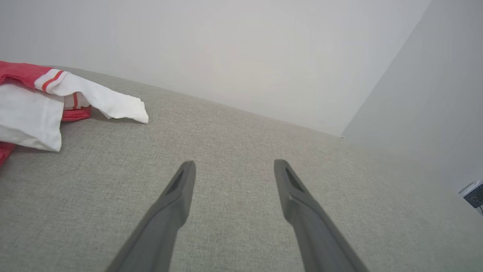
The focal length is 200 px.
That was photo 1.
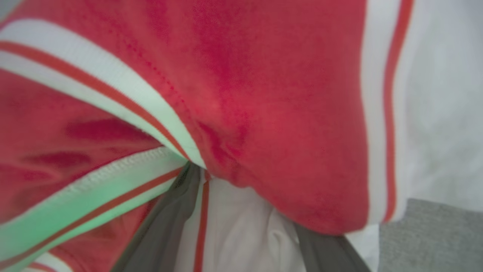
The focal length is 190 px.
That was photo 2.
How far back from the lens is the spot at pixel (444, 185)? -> Approximately 8.8 cm.
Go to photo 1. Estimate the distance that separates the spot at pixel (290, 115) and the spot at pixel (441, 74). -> About 50.4 cm.
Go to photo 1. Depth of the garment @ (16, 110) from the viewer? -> Estimated at 18.0 cm.
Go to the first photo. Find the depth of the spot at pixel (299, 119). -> The spot at pixel (299, 119) sits about 70.4 cm away.
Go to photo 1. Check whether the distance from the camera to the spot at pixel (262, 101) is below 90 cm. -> Yes.
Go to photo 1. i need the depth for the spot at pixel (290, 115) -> It's about 69.1 cm away.
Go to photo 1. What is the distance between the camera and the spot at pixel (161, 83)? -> About 58.4 cm.
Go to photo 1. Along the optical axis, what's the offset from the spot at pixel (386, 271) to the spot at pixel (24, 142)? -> Close to -4.1 cm.
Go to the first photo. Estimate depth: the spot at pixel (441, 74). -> About 62.5 cm.
